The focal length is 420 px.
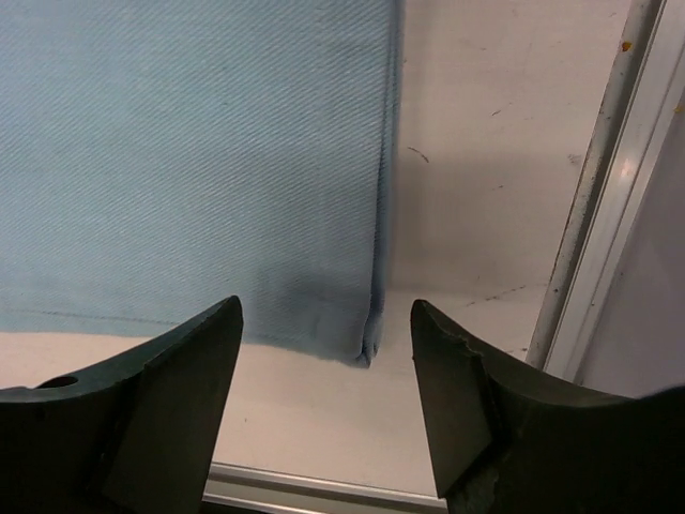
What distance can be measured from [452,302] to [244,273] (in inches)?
3.35

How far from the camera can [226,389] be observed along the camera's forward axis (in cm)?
13.2

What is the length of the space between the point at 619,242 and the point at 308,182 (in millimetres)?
115

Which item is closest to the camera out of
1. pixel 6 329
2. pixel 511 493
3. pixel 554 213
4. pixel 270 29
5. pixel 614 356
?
pixel 511 493

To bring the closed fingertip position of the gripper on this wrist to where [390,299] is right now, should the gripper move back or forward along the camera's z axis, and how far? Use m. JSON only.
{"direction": "forward", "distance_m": 0.024}

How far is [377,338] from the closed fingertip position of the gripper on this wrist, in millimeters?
42

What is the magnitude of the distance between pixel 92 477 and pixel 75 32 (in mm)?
134

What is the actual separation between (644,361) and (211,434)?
0.544 feet

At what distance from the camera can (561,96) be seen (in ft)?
0.411

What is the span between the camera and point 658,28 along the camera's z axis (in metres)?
0.118

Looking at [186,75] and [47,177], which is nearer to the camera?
[186,75]

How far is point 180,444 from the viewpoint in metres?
0.095

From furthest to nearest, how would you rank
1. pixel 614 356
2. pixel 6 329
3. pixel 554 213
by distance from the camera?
1. pixel 6 329
2. pixel 614 356
3. pixel 554 213

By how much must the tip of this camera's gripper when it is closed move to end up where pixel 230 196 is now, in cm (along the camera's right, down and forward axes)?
(-3.5, -4.1, 0.4)

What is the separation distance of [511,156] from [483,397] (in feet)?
0.295

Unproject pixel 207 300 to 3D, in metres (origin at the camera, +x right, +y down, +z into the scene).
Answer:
(-0.058, 0.016, 0.180)

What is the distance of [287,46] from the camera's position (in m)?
0.123

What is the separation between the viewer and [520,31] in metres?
0.118

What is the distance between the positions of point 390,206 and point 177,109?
79 millimetres

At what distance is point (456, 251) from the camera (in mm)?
158

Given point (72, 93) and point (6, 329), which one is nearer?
point (72, 93)

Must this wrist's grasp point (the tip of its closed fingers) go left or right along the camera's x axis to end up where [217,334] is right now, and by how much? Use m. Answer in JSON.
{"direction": "left", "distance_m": 0.030}

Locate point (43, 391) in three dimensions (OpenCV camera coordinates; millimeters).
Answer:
(-49, 21, 68)

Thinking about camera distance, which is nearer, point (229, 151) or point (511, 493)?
point (511, 493)

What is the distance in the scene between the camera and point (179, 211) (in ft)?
0.527

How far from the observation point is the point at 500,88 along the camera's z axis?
0.414 feet

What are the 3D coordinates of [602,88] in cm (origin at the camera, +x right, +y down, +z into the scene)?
(7.6, -5.2, 12.2)
